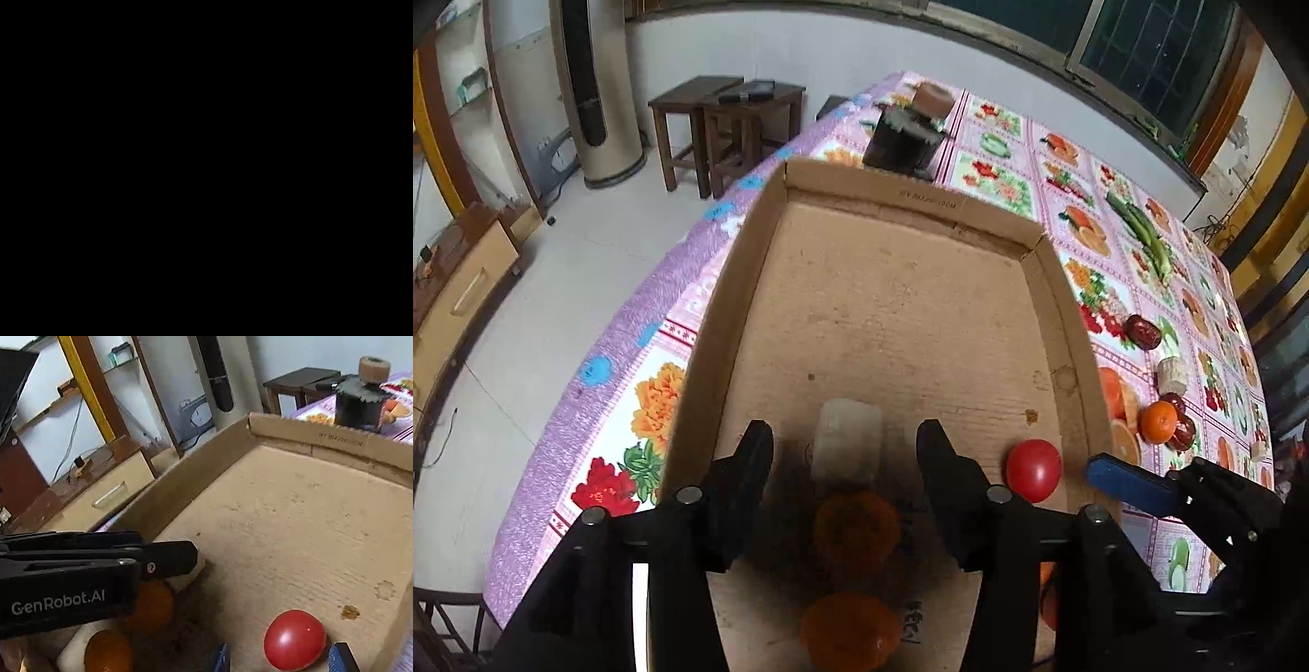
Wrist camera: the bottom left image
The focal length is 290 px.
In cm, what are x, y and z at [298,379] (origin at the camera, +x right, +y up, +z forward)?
(43.9, 68.4, 140.8)

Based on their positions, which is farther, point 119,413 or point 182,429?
point 182,429

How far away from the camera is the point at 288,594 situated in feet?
0.55

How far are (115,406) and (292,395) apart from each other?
3.780 ft

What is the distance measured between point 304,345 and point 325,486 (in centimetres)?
169.6

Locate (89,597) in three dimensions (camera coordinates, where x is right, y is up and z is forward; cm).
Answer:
(-4.1, -2.8, 8.9)

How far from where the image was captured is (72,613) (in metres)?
0.08

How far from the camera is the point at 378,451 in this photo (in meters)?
0.21

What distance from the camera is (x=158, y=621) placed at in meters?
0.17

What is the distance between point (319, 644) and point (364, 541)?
9.2 cm

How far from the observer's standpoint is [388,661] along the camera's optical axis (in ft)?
0.31

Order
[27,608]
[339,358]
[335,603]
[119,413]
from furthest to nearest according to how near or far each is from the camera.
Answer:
[119,413] → [339,358] → [335,603] → [27,608]

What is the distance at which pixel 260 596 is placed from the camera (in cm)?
17.3

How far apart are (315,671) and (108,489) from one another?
1691mm

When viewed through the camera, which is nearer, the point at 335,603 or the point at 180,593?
the point at 335,603

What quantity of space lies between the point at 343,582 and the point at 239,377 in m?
1.89

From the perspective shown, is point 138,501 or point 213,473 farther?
point 213,473

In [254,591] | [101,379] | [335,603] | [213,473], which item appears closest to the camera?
[335,603]

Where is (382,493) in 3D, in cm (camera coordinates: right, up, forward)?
(14.2, 1.5, 21.0)

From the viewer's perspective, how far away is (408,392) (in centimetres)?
36.2

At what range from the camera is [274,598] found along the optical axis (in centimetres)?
16.9

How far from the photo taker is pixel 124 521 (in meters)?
0.23

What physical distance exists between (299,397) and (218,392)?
0.66m
